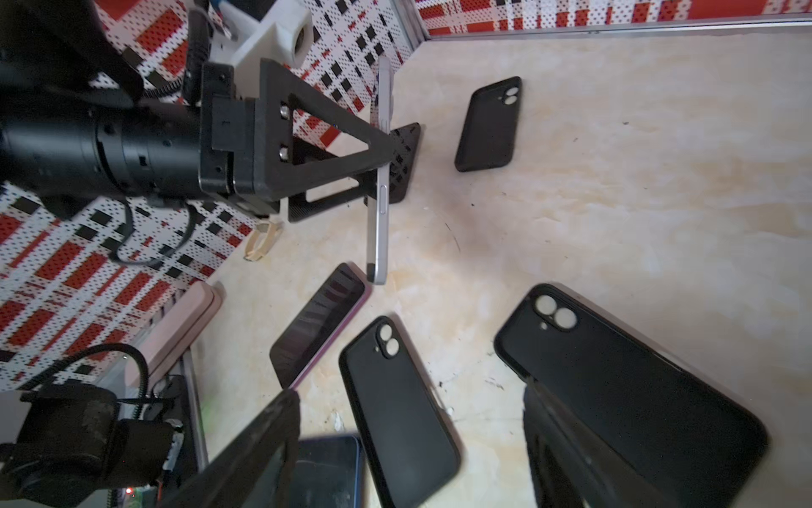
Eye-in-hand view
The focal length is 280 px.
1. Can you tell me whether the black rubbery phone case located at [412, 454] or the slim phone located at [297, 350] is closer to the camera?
the black rubbery phone case
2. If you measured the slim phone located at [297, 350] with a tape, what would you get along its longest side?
5.8 inches
